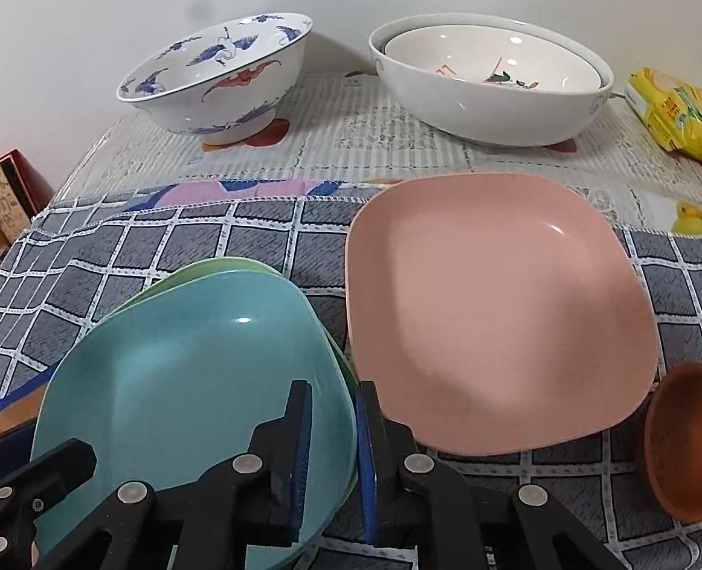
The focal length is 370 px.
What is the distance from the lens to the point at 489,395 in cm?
14.5

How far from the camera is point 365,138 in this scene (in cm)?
27.1

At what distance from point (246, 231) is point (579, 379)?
0.193 meters

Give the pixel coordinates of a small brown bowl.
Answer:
(693, 436)

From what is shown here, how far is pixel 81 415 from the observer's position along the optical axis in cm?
14.0

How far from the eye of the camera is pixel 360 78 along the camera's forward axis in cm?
34.2

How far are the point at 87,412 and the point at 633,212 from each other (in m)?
0.346

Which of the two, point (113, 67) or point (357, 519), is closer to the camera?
point (357, 519)

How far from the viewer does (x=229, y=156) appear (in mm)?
284

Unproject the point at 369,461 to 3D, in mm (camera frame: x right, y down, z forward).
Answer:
(5, 41, 81)

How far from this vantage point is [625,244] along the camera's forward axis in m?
0.185

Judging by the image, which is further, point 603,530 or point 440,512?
point 603,530

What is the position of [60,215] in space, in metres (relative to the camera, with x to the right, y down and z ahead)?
(-0.284, -0.072, 0.280)

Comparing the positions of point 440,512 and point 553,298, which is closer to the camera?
point 440,512

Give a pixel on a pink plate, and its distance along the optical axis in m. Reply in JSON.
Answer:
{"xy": [494, 304], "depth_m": 0.171}

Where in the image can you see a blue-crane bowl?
[222, 68]

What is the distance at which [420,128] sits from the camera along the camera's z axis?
0.278 m

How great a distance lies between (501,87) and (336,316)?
0.519ft

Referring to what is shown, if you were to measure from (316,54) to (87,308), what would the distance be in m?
0.334

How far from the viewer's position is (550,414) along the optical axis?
0.438ft
